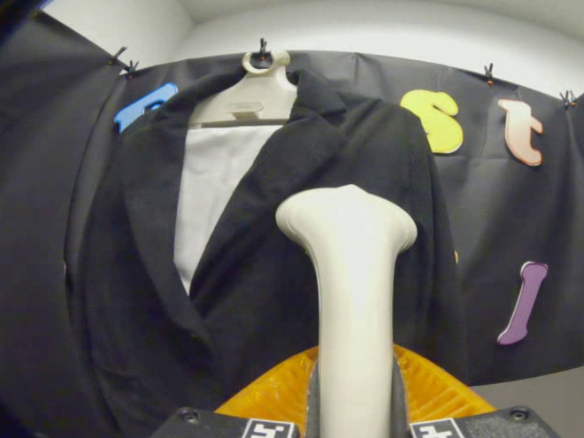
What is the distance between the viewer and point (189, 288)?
0.233m

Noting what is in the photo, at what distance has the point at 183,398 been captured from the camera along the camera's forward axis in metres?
0.199

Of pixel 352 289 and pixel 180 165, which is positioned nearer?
pixel 352 289

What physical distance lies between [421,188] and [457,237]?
0.487 meters

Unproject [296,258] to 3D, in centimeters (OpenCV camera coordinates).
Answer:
(0.3, 3.6, 22.6)

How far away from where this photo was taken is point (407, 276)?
0.707 feet

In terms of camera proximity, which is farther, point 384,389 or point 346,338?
point 346,338

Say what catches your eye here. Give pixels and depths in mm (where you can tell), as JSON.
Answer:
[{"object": "pale hanger", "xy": [250, 102]}, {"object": "grey tabletop", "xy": [581, 405]}, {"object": "cream garment steamer", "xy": [352, 326], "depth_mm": 114}, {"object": "dark jacket", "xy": [282, 265], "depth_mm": 225}]

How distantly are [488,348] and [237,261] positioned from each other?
30.72 inches

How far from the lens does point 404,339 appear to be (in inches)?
7.72

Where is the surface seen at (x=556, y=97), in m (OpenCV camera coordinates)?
(1.002, -0.609, 0.659)

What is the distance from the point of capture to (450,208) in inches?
25.65

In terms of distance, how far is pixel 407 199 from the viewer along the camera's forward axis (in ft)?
0.788

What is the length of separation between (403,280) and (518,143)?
2.675 ft

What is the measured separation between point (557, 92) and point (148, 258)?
1450mm

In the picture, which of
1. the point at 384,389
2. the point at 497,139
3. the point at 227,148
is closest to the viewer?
the point at 384,389

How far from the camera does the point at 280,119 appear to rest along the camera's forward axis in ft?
0.964

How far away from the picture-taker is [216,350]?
20.8cm
